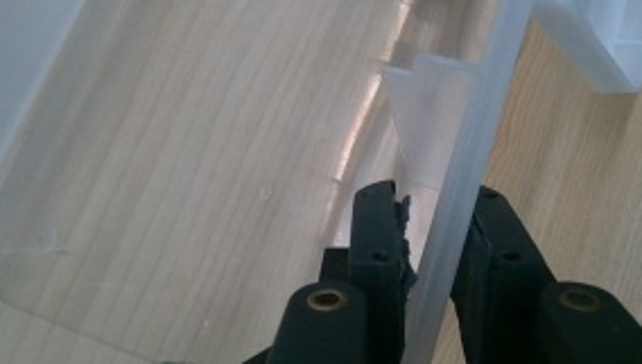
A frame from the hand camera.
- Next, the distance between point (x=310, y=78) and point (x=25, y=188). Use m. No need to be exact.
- The distance is about 0.12 m.
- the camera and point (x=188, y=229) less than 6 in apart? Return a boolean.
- False
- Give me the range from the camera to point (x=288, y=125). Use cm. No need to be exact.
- 20 cm, roughly.
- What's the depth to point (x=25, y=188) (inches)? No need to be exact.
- Estimated at 8 in.
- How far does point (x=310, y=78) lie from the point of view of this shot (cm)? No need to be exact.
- About 20 cm.
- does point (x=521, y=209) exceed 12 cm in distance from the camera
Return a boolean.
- True
